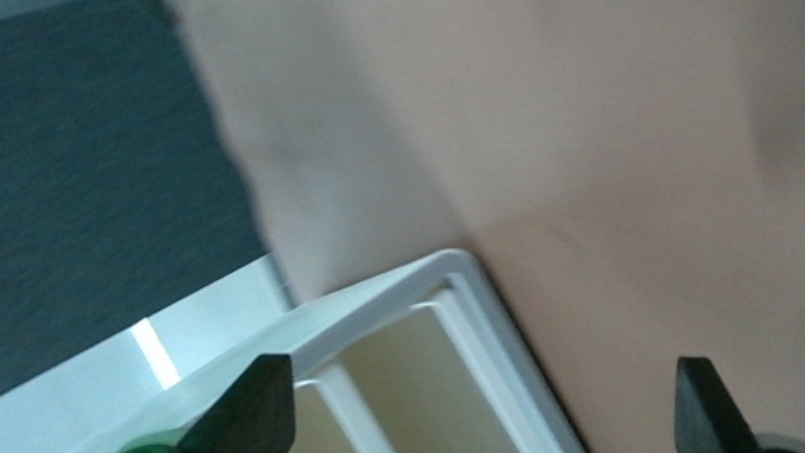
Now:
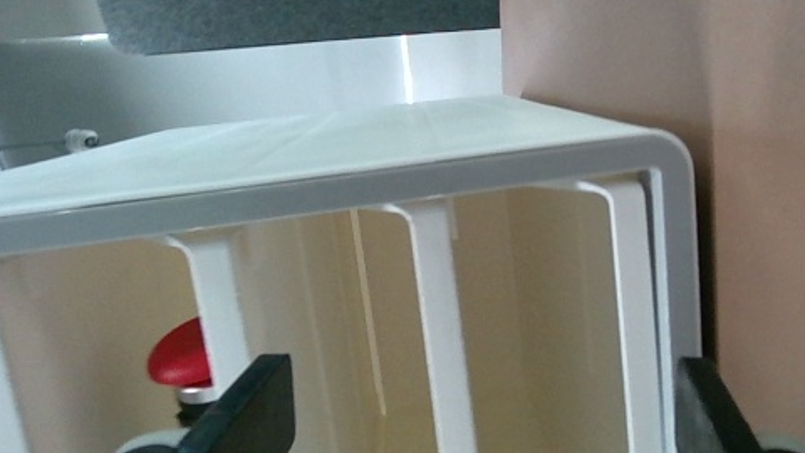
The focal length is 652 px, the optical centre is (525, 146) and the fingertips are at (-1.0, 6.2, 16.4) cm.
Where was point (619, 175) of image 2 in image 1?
[431, 289]
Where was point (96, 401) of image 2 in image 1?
out of view
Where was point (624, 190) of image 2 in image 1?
[441, 295]
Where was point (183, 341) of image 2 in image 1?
out of view
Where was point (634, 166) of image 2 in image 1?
[437, 279]
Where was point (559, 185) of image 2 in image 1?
[398, 316]
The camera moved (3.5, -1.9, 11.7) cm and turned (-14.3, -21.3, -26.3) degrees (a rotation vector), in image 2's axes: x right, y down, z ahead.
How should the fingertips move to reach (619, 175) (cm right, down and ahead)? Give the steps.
In image 1: (431, 289)
Lens distortion: small
Without the rotation = (431, 289) rotated by (14.3, 21.3, 26.3) degrees = (652, 128)
Shift in y = 128 - 175 = -47 px
Pixels from centre = 128 - 146 = -18 px
Depth = (focal length * move down - pixels from centre * move ahead) / shift = (652 * (-1.9) - (-18) * 11.7) / (-47) = (-1238.8 - (-210.6)) / (-47) = -1028.2 / (-47) = 21.9 cm
Right of the camera = (x - centre x) * depth / focal length = (619 - 525) * 21.9 / 652 = 3.2 cm
Down from the camera = (y - centre y) * depth / focal length = (175 - 146) * 21.9 / 652 = 1.0 cm
From the fingertips = (right, down, depth) - fingertips = (3.2, 1.0, 21.9) - (-1.0, 6.2, 16.4) = (4.2, -5.2, 5.5) cm
Between the fingers? no
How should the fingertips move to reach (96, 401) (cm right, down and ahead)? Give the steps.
In image 1: out of view, so can't triangulate
Depth by eye ≈ 22.4 cm
Right of the camera ≈ -14.9 cm
Down from the camera ≈ 8.9 cm
From the fingertips = (right, down, depth) - fingertips = (-14.9, 8.9, 22.4) - (-1.0, 6.2, 16.4) = (-13.9, 2.7, 6.0) cm
Between the fingers? no
